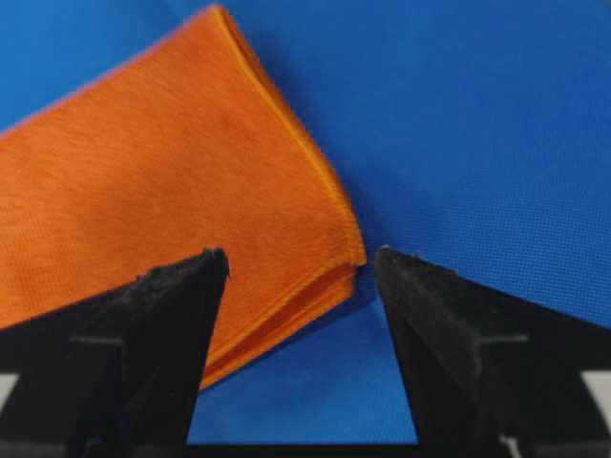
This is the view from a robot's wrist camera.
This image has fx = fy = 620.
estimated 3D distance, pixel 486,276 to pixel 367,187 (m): 0.059
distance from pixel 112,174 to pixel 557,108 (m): 0.189
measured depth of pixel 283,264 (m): 0.247
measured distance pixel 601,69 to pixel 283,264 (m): 0.157
